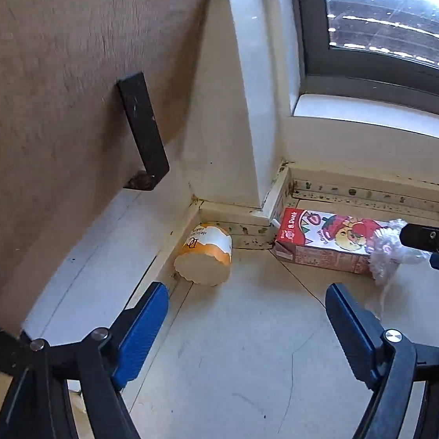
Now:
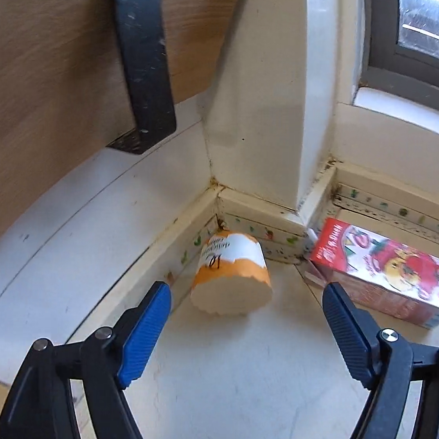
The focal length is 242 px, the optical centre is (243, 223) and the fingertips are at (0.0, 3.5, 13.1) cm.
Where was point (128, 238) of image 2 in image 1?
[141, 250]
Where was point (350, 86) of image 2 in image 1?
[288, 100]
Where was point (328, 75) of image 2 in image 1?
[268, 96]
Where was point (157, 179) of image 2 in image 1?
[154, 204]
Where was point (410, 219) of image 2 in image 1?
[359, 196]
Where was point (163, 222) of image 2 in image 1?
[164, 235]
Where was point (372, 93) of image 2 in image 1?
[311, 99]
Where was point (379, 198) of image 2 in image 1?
[329, 185]
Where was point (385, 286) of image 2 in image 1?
[337, 249]
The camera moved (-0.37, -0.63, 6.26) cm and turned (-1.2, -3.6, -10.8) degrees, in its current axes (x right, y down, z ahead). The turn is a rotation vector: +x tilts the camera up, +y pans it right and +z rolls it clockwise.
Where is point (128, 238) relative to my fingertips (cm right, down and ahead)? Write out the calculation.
Match in image 1: (141, 250)
Lens distortion: noticeable, but triangulation still works here
Without the rotation = (141, 250) rotated by (1.2, 3.6, 10.8) degrees = (156, 227)
Parallax in x = 156 − 128 = 28 px
Pixels from centre = 156 − 243 = -87 px
Depth = (focal length × move right − pixels from centre × move ahead) ÷ parallax = (242 × (-0.37) − (-87) × 6.26) ÷ 28 = (-89.54 − (-544.62)) ÷ 28 = 455.08 ÷ 28 = 16.3 cm
Right of the camera ≈ -8.4 cm
Down from the camera ≈ 1.1 cm
From the fingertips = (right, down, depth) − fingertips = (-8.4, 1.1, 16.3) − (0.0, 3.5, 13.1) = (-8.4, -2.4, 3.2) cm
If I closed now, would that point be between the fingertips? no
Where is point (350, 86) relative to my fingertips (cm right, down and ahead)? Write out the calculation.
Match in image 1: (288, 100)
Lens distortion: too large to triangulate
Estimated depth ≈ 17.4 cm
Right of the camera ≈ 9.5 cm
Down from the camera ≈ -12.2 cm
From the fingertips = (right, down, depth) − fingertips = (9.5, -12.2, 17.4) − (0.0, 3.5, 13.1) = (9.5, -15.7, 4.3) cm
If I closed now, would that point be between the fingertips? no
